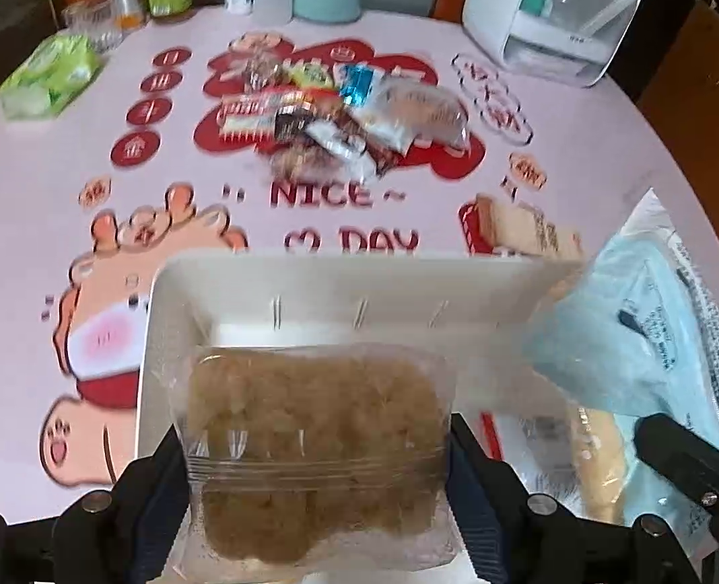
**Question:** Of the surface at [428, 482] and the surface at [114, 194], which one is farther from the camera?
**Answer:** surface at [114, 194]

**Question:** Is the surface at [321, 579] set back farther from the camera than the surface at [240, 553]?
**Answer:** yes

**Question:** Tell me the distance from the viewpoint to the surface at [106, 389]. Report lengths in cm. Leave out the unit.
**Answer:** 25.0

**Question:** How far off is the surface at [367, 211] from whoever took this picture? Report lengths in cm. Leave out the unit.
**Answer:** 36.6

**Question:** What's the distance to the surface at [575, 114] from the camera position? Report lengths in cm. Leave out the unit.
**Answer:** 55.1

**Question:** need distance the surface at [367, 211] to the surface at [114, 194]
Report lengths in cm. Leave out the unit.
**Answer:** 23.9

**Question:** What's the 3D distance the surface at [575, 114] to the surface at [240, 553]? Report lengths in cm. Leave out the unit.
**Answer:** 69.3

